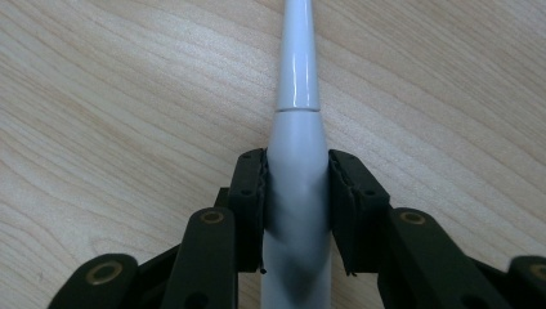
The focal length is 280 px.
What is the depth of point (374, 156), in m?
0.11
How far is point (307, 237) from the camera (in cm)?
8.2
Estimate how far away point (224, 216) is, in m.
0.07
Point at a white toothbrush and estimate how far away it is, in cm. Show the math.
Location: (296, 129)
Endpoints: (267, 154), (327, 154)
Span in pixels = 327 − 267 = 60 px
Physical span ≈ 1.9 cm
Distance = focal length × physical span ÷ span in pixels = 280 × 1.9 ÷ 60 = 8.9 cm
